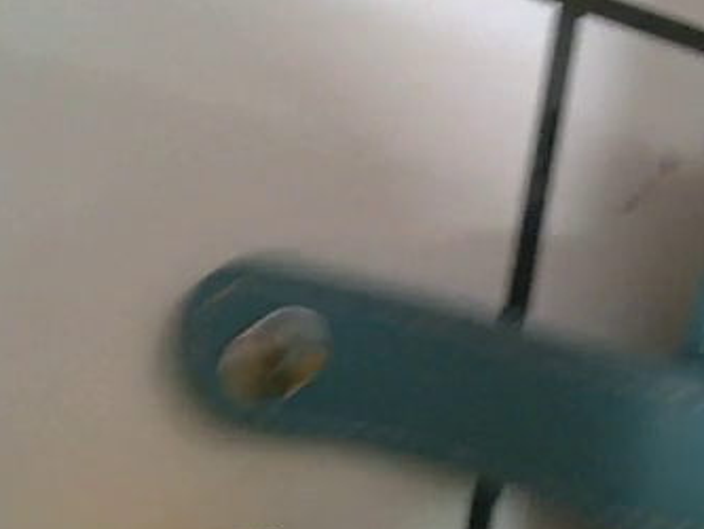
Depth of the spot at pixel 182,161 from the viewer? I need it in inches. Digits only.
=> 4.0
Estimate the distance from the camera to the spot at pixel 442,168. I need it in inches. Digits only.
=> 4.3
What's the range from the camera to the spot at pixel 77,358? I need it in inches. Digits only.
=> 3.9
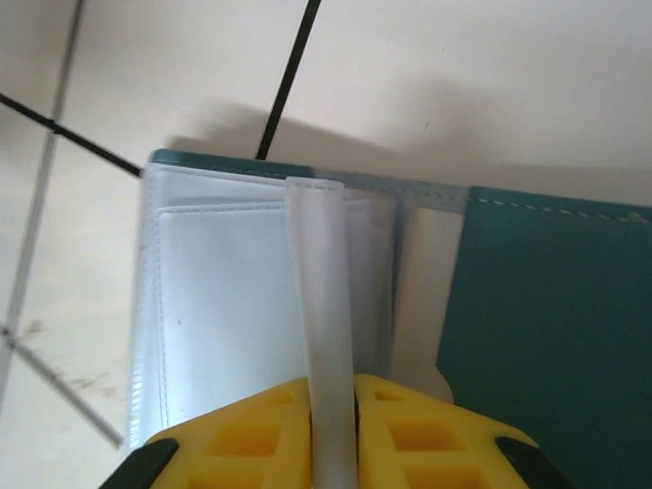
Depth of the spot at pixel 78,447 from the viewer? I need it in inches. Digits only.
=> 6.5
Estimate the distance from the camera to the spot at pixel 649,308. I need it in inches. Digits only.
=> 3.0
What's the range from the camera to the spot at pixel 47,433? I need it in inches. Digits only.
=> 6.9
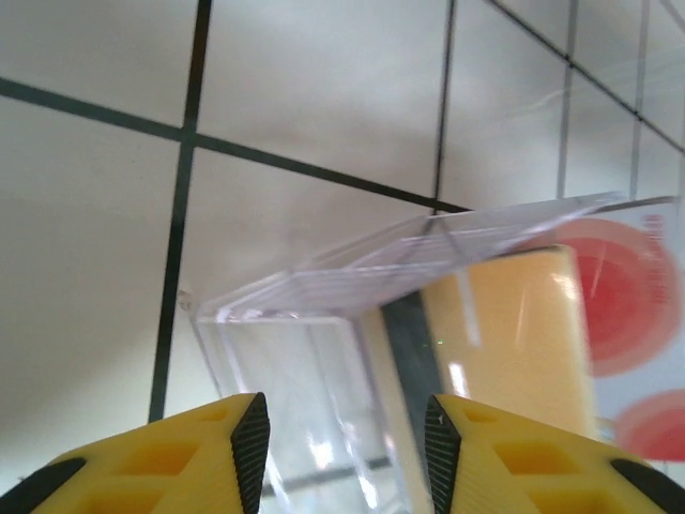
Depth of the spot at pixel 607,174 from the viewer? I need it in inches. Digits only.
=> 10.5
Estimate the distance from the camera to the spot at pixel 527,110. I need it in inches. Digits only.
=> 8.3
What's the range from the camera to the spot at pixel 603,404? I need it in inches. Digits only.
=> 5.4
